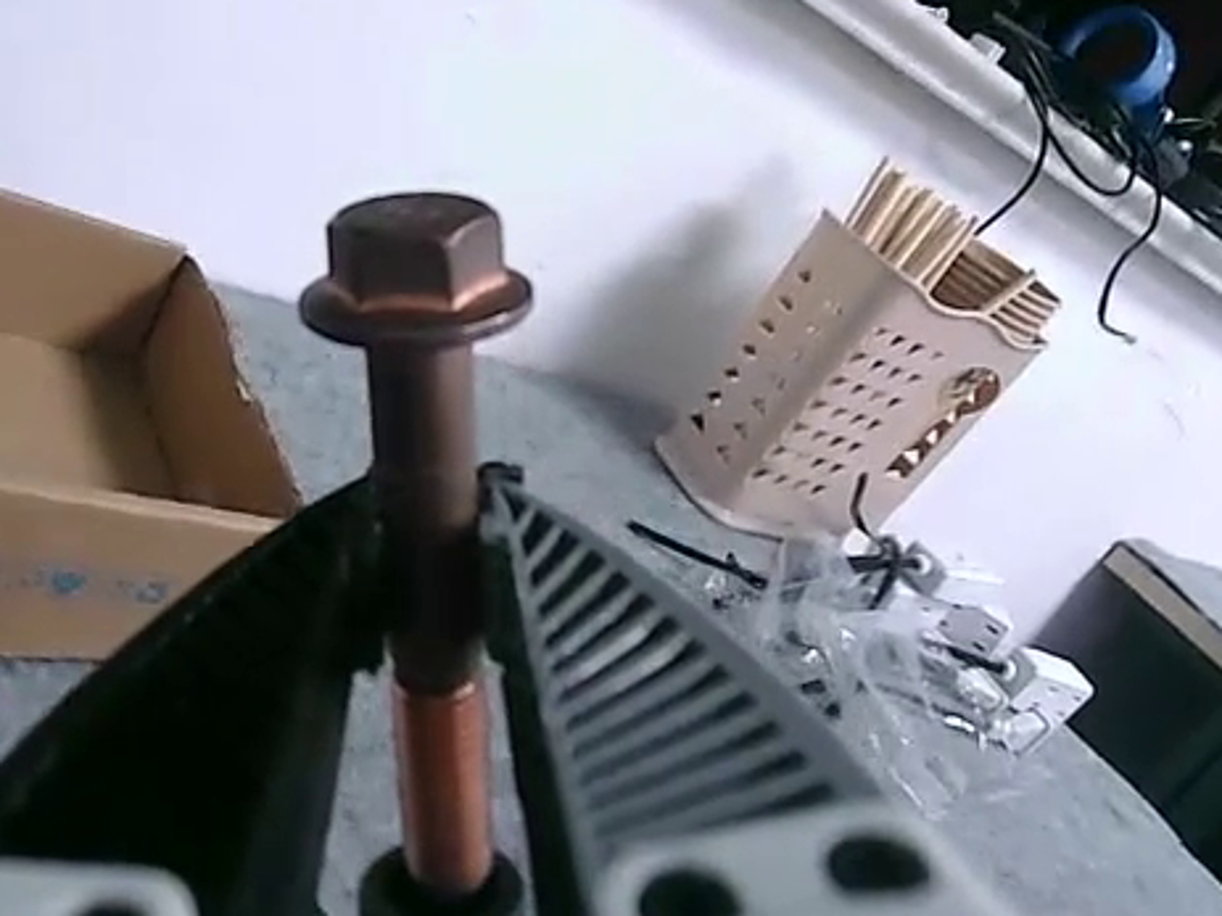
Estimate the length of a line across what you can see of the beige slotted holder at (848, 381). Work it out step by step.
Physical span ≈ 19.0 cm
Edge pixels: (749, 529), (946, 262)
Span in pixels = sqrt((946 - 749)^2 + (529 - 262)^2) = 332 px
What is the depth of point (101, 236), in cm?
39.5
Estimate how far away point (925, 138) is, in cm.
71.0
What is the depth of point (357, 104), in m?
0.521
